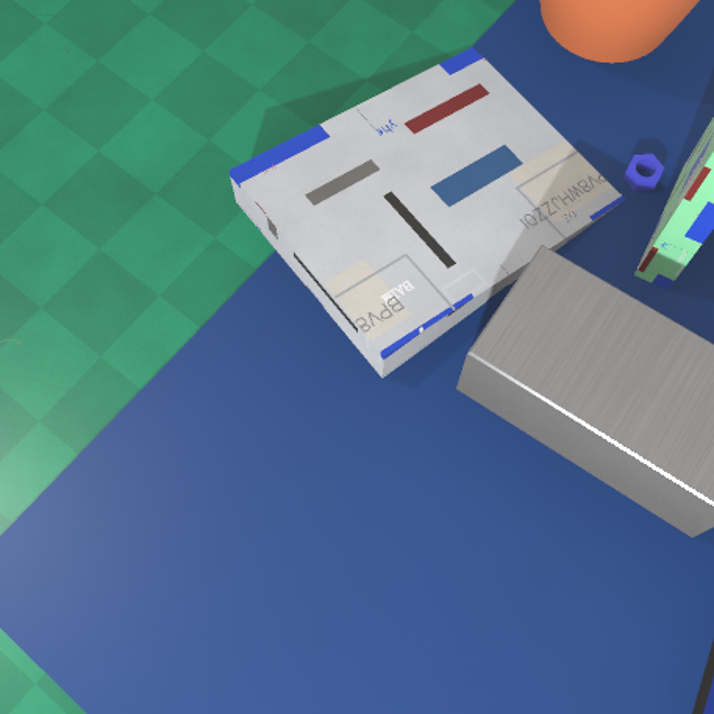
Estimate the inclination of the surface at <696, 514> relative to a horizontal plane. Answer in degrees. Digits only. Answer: 90
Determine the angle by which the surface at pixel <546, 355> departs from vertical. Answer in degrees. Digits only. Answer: 90
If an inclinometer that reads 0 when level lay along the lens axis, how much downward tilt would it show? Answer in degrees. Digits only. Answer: 70
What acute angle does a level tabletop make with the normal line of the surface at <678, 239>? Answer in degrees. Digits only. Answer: 0
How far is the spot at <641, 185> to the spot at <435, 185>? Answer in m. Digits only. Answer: 0.083
